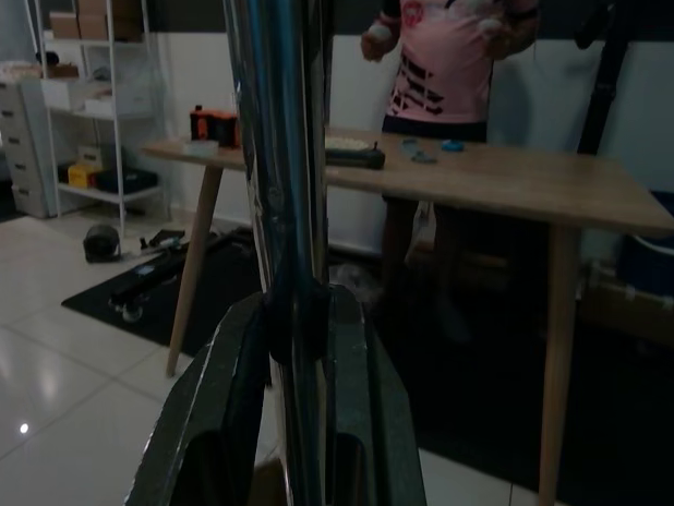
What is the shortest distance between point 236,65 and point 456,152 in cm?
111.1

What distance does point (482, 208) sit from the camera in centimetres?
76.3

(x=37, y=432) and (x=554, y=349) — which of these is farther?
(x=37, y=432)

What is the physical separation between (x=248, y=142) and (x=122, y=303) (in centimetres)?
154.1

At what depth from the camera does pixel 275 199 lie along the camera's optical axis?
91 mm

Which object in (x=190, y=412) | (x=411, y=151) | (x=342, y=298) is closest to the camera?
(x=190, y=412)

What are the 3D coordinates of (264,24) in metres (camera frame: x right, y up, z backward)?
(-0.013, 0.041, -0.079)

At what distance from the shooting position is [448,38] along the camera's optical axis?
1185mm

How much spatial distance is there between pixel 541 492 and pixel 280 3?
42.13 inches

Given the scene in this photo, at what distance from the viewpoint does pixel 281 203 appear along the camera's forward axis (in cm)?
9.1

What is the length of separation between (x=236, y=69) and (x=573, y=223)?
748mm

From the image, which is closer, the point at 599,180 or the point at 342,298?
the point at 342,298

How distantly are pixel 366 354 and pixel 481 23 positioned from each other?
48.81 inches

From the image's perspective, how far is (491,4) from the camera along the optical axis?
1.151 meters

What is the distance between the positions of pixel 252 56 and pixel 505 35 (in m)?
1.211

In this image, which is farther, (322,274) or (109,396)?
(109,396)

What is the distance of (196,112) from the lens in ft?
3.434

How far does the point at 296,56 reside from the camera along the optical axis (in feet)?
0.266

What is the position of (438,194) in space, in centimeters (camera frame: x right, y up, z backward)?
(18.1, 10.4, -78.3)

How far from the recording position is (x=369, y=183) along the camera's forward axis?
0.831 meters

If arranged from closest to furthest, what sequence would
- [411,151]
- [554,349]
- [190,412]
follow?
[190,412] < [554,349] < [411,151]

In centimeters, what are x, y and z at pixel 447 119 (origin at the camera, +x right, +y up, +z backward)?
(32.1, 38.8, -127.5)

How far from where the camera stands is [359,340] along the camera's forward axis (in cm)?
7.8
